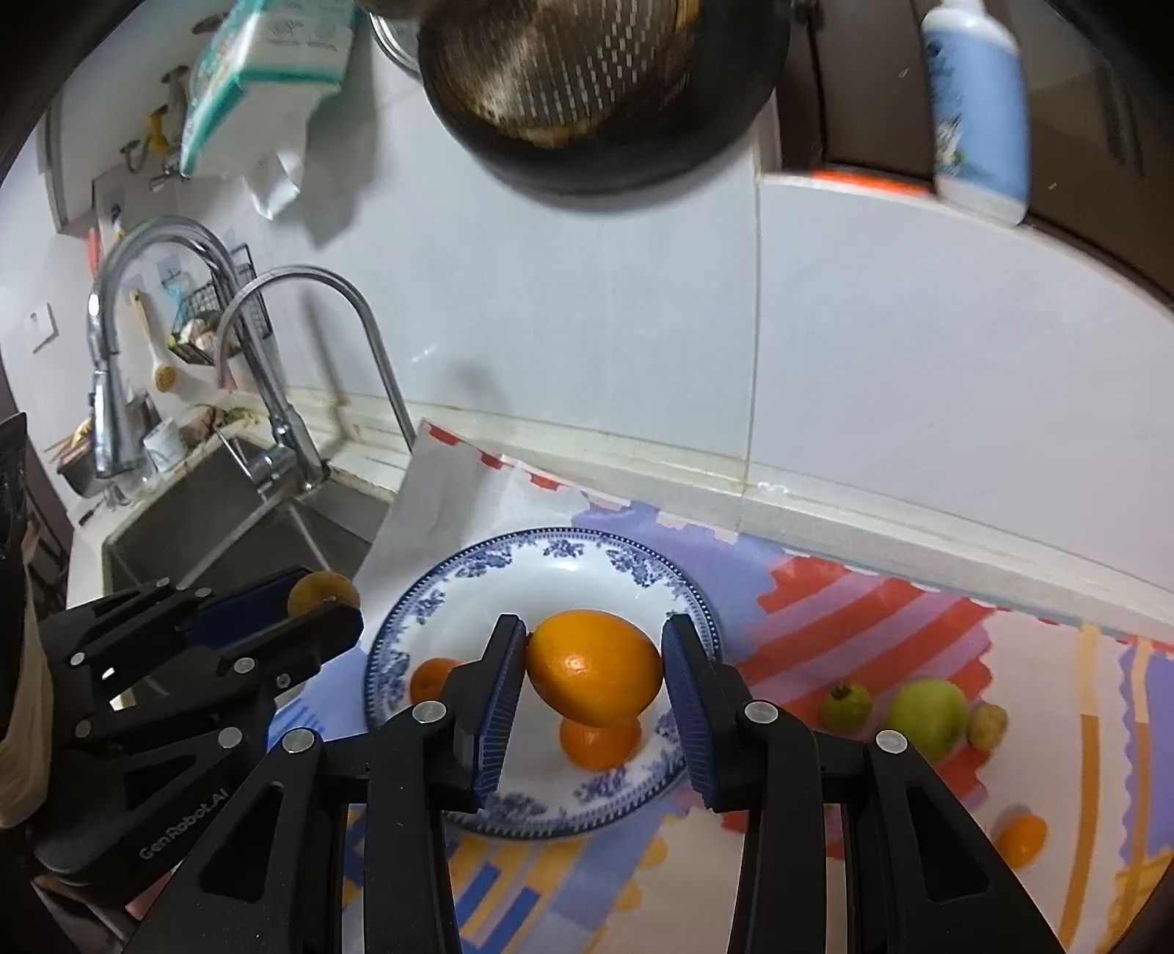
Q: I'm wondering whether the orange at (593, 667) is less wide than 8 centimetres.
A: Yes
Q: Range to the orange at (593, 667)?
A: 10.4 centimetres
